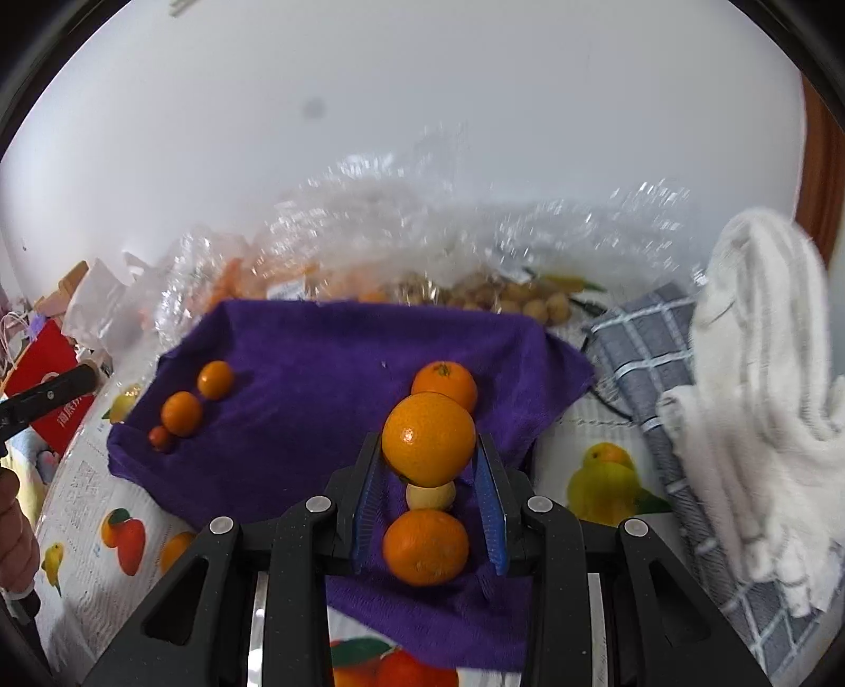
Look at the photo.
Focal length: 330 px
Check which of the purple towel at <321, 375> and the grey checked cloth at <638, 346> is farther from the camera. The purple towel.
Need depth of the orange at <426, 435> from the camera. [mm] 101 mm.
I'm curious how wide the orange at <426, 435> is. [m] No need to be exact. 0.03 m.
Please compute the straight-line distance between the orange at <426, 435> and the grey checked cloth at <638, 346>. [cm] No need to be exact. 18 cm.
